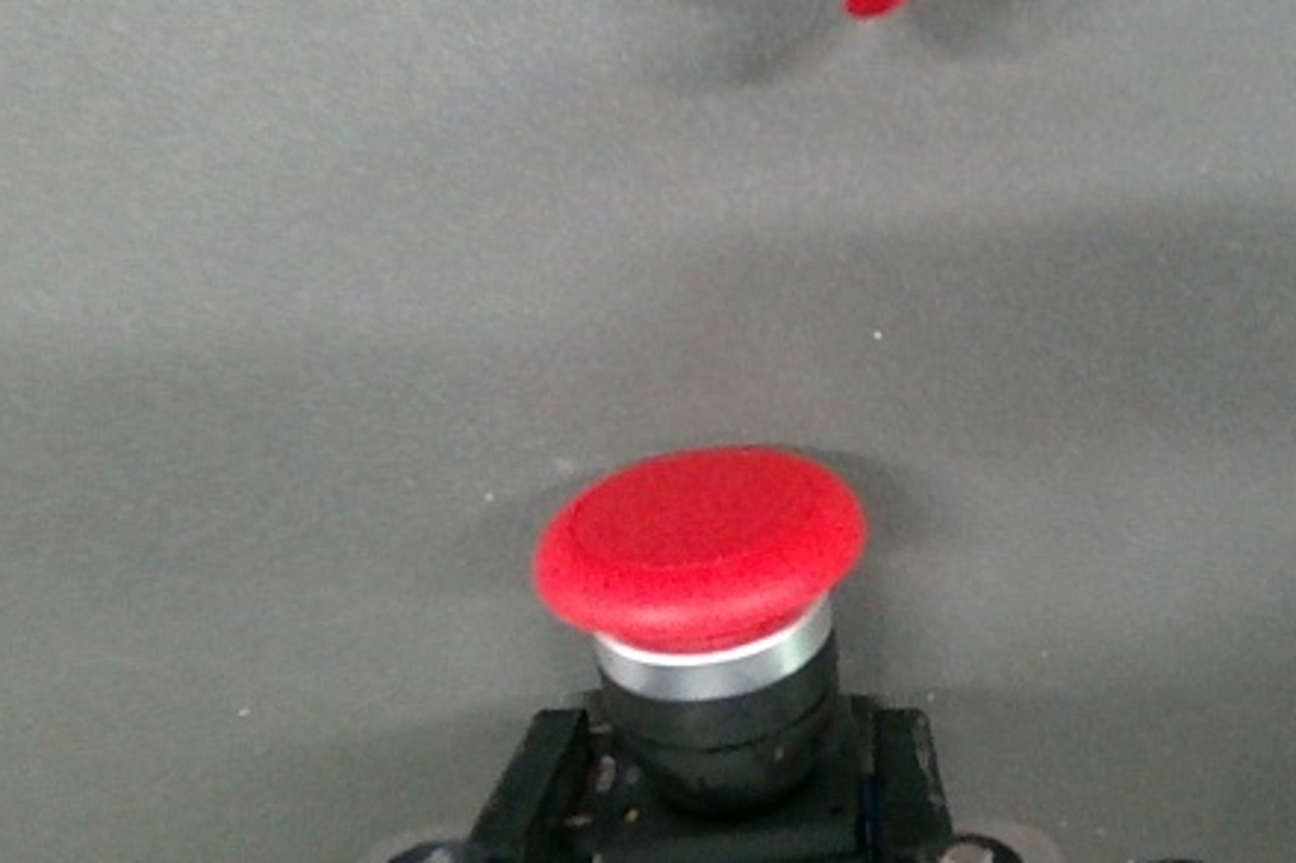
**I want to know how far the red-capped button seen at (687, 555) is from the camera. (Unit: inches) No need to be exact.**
Approximately 5in.

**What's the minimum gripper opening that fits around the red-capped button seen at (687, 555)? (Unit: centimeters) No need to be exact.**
Approximately 4cm.

